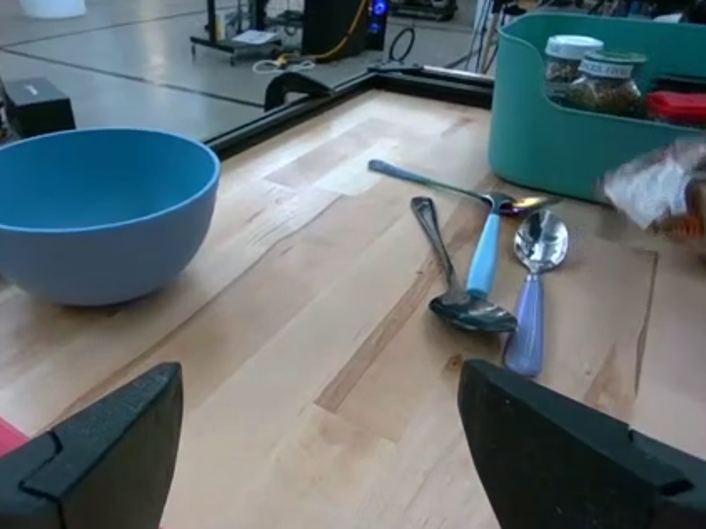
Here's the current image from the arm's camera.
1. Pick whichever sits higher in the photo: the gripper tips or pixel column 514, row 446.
The gripper tips
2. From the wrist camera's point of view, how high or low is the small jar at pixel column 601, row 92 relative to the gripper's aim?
5.7 cm up
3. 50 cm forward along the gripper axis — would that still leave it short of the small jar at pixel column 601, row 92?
No
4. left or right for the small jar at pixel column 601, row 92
Right
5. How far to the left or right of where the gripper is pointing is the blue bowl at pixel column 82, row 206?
14.4 cm left
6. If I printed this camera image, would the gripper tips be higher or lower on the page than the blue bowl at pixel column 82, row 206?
Lower
